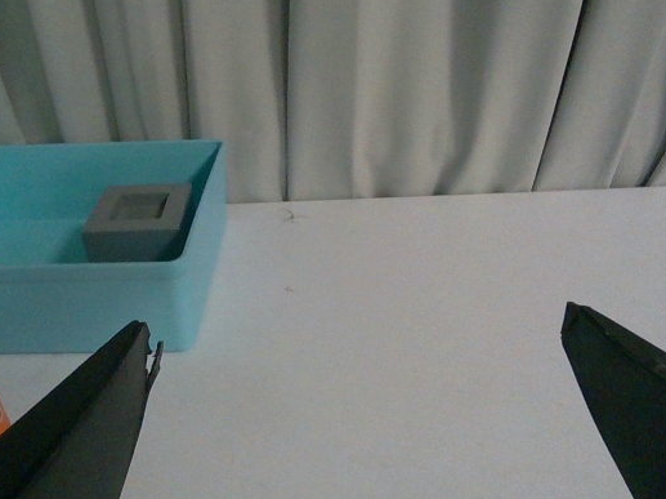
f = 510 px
**Scanning sideways across the image, starting from which edge, right or left, would the square-recess cube @ (137, 222) turn up sooner?**
left

**Which of the image's two halves, right or left, should you print if you want the square-recess cube @ (137, 222) in the print?**
left

